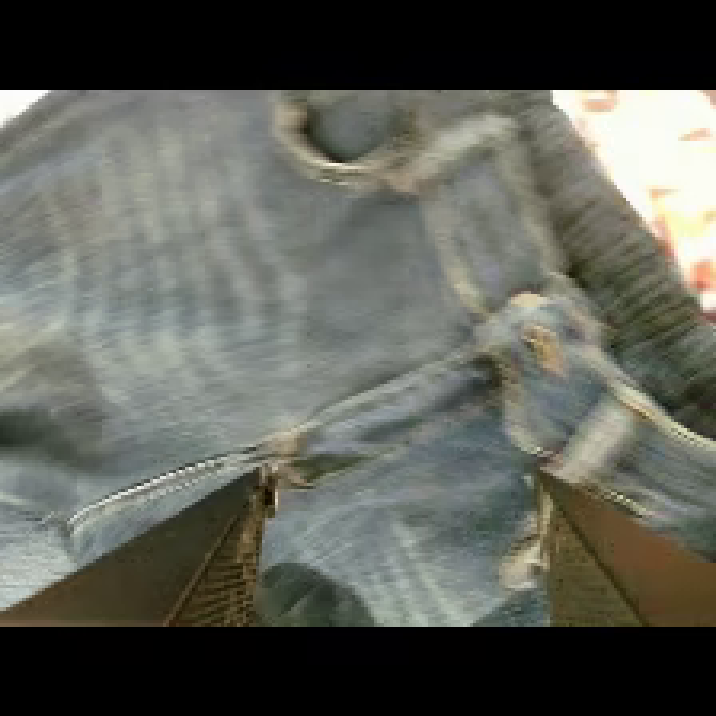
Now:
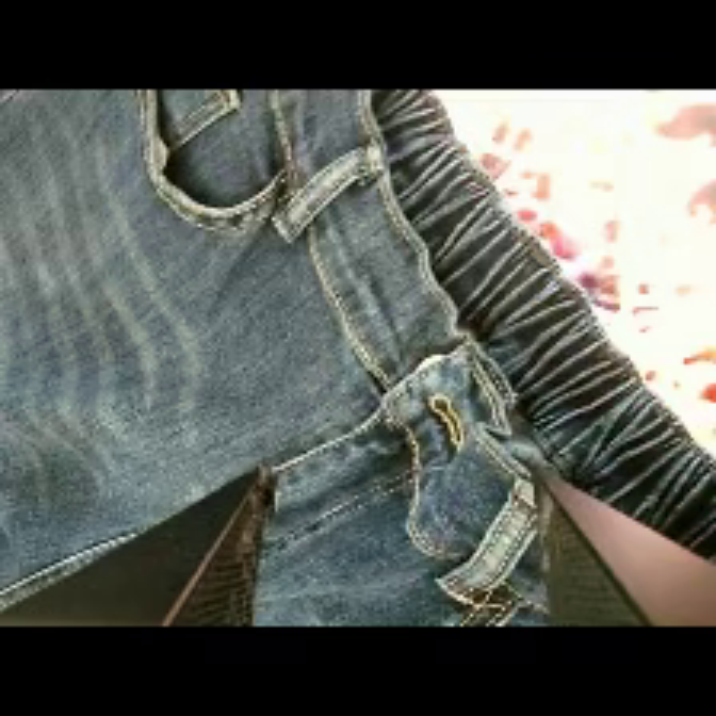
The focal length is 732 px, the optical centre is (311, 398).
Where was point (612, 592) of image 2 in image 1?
on the gripper
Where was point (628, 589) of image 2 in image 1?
on the gripper
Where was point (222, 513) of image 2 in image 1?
on the gripper
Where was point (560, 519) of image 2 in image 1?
on the gripper
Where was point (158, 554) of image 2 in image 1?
on the gripper
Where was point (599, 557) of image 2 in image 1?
on the gripper
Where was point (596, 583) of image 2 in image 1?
on the gripper
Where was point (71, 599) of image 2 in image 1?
on the gripper
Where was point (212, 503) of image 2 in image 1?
on the gripper
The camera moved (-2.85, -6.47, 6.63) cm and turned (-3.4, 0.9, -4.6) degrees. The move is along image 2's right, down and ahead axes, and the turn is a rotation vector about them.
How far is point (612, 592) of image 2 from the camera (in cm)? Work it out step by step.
In image 1: it moves with the camera, so can't triangulate
Depth ≈ 11.9 cm
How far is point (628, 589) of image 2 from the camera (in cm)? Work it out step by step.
In image 1: it moves with the camera, so can't triangulate
Depth ≈ 11.3 cm
